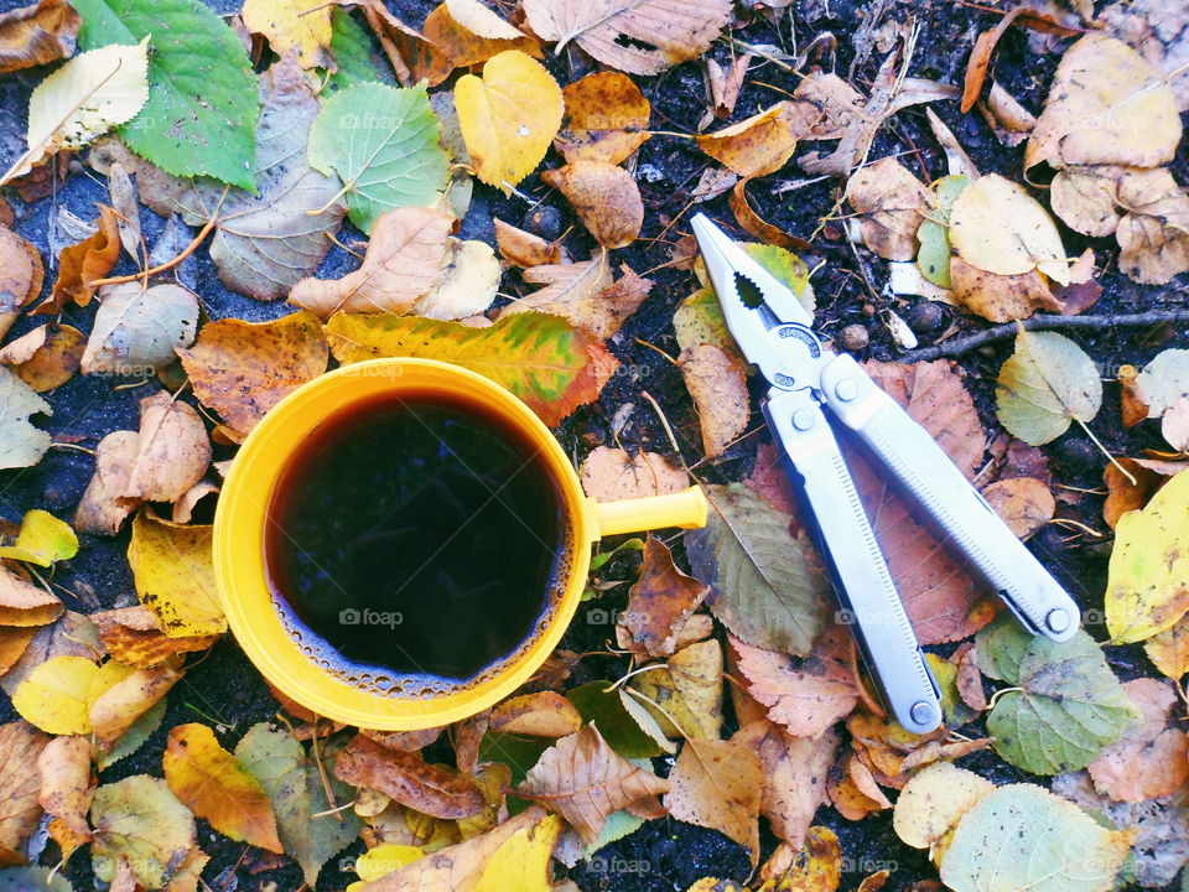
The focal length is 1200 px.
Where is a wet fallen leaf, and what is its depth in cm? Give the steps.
Pixel: (489, 352)
Endpoints: (326, 327), (611, 372)
Apparent span = sqrt((611 - 326)^2 + (372 - 327)^2) = 289 px
Actual span: about 7.7 cm
Depth = focal length * actual span / apparent span = 1200 * 7.7 / 289 = 32.0 cm
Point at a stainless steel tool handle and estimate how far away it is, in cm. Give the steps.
Pixel: (856, 561)
Endpoints: (787, 393), (925, 730)
Apparent span = sqrt((925 - 787)^2 + (730 - 393)^2) = 364 px
Actual span: about 9.8 cm
Depth = focal length * actual span / apparent span = 1200 * 9.8 / 364 = 32.3 cm
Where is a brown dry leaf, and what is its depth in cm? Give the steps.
Pixel: (897, 522)
Endpoints: (917, 363), (936, 643)
Apparent span = sqrt((936 - 917)^2 + (643 - 363)^2) = 281 px
Actual span: about 7.9 cm
Depth = focal length * actual span / apparent span = 1200 * 7.9 / 281 = 33.7 cm
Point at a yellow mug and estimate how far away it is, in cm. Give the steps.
Pixel: (367, 686)
Endpoints: (214, 575), (701, 497)
Apparent span = sqrt((701 - 214)^2 + (575 - 497)^2) = 493 px
Actual span: about 12.0 cm
Depth = focal length * actual span / apparent span = 1200 * 12.0 / 493 = 29.2 cm
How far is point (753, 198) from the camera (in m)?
0.346
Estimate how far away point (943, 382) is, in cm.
33.9
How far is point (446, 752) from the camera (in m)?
0.334
